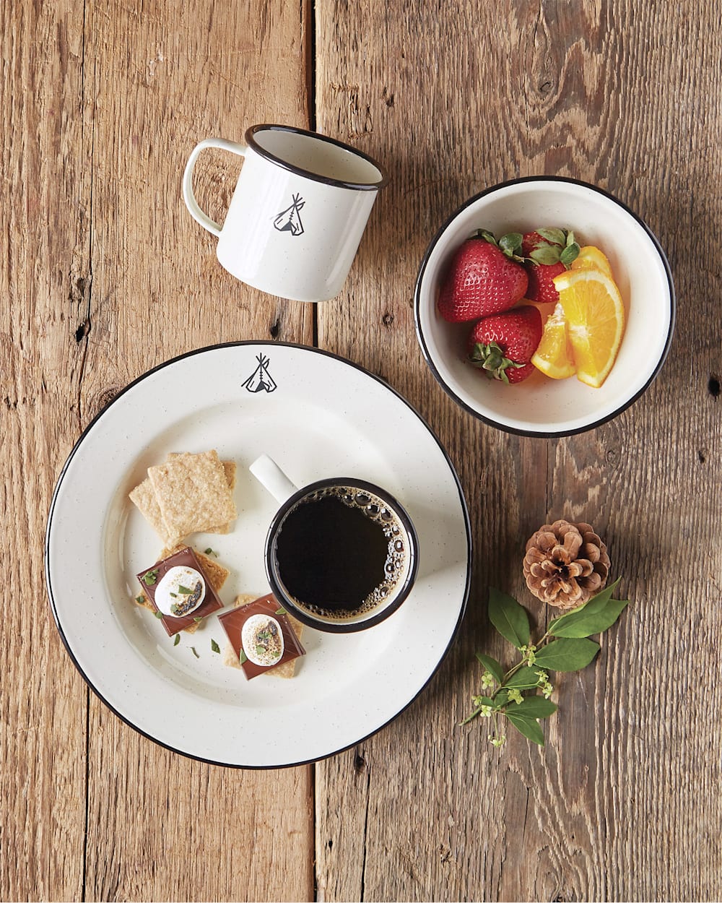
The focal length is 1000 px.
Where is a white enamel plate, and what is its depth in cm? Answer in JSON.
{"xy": [309, 451], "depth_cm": 63.2}
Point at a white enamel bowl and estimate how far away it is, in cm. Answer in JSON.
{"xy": [538, 389], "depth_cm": 61.1}
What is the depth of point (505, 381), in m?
0.604
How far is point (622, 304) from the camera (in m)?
0.595
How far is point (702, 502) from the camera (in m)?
0.647
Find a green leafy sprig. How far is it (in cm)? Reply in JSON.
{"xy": [537, 661], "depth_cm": 63.4}
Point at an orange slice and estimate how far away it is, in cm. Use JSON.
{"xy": [592, 321], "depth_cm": 58.3}
